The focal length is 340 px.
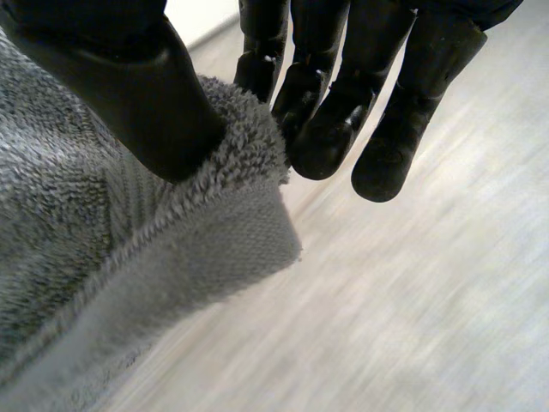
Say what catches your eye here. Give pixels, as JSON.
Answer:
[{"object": "towel", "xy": [112, 249]}]

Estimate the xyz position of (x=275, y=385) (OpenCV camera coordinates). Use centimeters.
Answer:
(0.6, 26.7, 49.1)

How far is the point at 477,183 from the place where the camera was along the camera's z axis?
0.641 m

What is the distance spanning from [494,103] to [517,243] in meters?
0.343

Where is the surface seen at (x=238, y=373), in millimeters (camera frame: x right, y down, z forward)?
(-50, 255, 503)

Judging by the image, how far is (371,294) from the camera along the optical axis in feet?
1.801

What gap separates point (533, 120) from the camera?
704 millimetres

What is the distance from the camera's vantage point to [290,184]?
0.670m

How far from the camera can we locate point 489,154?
67.2cm

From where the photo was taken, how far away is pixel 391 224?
0.611 m

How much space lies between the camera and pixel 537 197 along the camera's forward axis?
0.611 m

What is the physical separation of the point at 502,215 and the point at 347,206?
0.274 metres

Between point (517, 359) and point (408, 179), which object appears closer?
point (517, 359)

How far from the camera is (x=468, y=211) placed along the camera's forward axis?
611mm

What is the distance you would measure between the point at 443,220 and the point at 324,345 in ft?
1.016

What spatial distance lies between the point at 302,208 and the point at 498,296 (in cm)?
35.0
